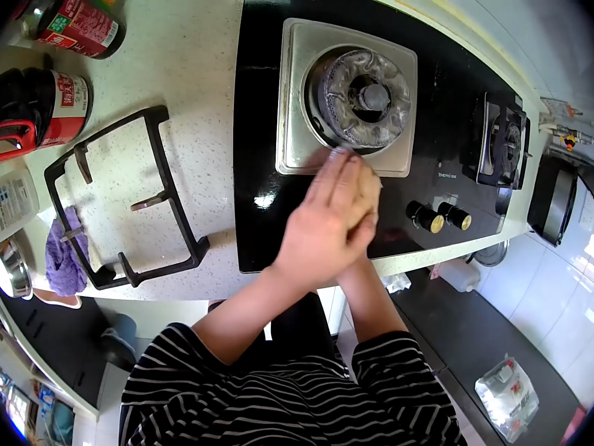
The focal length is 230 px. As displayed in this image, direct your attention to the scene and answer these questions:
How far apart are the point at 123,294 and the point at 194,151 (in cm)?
29.2

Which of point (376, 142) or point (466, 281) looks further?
point (466, 281)

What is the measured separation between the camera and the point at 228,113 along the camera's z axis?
251 millimetres

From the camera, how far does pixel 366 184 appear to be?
25.6 cm

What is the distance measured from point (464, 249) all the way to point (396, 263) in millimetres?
227

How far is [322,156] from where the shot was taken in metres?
0.295

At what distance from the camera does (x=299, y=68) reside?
23.1cm

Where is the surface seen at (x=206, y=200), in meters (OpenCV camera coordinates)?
(-0.123, -0.029, 0.291)

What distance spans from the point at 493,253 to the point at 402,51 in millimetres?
1219

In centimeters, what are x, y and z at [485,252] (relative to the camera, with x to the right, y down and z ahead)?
(107.9, 17.5, 96.6)

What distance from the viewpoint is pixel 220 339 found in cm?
24.7

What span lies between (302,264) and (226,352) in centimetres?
16.0

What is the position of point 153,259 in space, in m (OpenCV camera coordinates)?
(-0.223, 0.058, 0.302)

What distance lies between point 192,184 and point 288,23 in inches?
9.77

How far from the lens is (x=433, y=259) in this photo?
0.457m

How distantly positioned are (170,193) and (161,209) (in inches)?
2.90

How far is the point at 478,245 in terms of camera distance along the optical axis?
463 mm

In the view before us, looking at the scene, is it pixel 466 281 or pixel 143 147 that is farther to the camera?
pixel 466 281

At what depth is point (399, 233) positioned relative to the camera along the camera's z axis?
5.025 ft

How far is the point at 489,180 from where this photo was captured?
0.348 meters
